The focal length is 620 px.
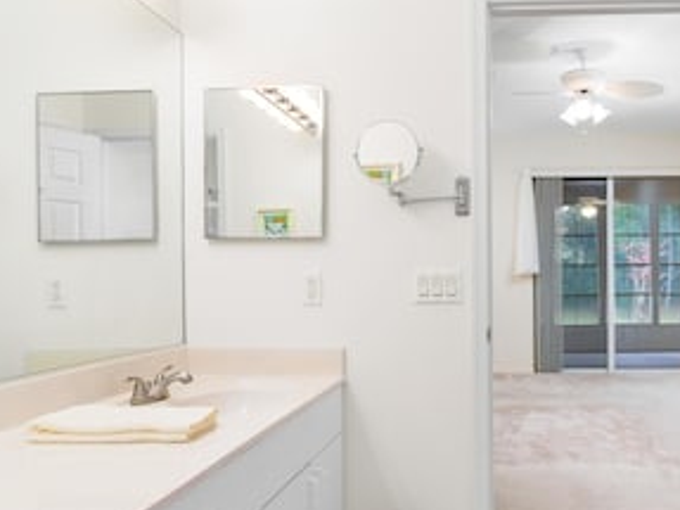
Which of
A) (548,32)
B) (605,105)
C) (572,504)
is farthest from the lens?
(605,105)

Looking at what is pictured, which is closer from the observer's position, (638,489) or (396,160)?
(396,160)

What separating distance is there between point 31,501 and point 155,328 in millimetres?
1035

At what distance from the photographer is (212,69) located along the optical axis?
2.17 m

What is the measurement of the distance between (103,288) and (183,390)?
0.36m

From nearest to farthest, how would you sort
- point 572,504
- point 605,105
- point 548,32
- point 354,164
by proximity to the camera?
1. point 354,164
2. point 572,504
3. point 548,32
4. point 605,105

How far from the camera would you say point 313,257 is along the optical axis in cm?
206

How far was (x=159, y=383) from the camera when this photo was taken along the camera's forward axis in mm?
1757

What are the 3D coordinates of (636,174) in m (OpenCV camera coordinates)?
(2.92, -0.80, 5.66)

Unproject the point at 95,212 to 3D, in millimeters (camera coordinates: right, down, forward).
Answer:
(-638, -114, 1904)

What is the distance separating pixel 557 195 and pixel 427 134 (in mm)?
4405

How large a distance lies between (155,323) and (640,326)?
5174 mm

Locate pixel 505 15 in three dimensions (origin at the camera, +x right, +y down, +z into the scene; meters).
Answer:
(0.55, -0.78, 1.98)

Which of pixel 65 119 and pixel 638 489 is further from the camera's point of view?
pixel 638 489

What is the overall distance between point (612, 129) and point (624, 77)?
5.54ft

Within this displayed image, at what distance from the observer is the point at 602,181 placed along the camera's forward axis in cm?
583

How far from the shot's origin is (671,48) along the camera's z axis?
339 centimetres

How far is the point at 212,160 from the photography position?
7.09ft

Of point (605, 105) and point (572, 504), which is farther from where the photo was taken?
point (605, 105)

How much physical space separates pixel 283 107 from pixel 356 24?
353 millimetres

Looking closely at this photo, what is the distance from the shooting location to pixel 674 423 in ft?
12.6

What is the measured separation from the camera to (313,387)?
6.10 ft

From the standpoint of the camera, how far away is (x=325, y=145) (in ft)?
6.73
